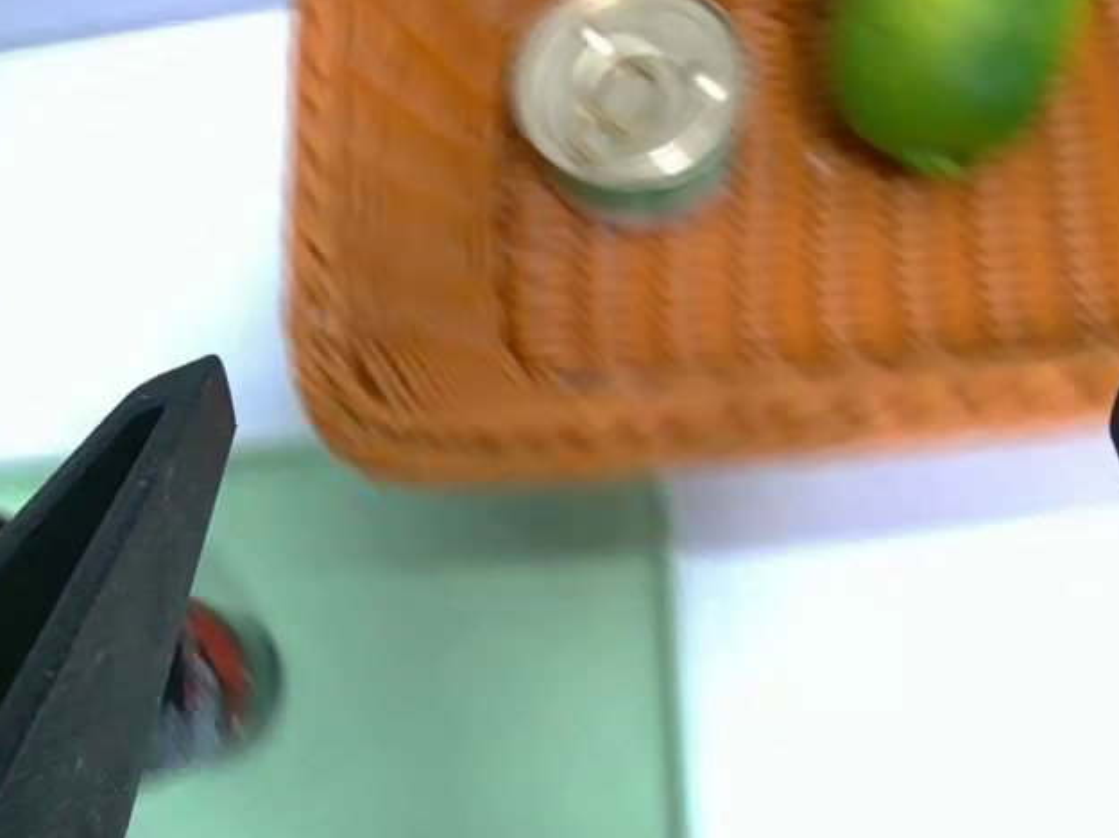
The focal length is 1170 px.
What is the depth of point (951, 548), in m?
0.334
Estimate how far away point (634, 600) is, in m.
0.342
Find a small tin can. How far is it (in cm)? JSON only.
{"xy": [625, 65], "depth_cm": 32.9}
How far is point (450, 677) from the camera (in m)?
0.345
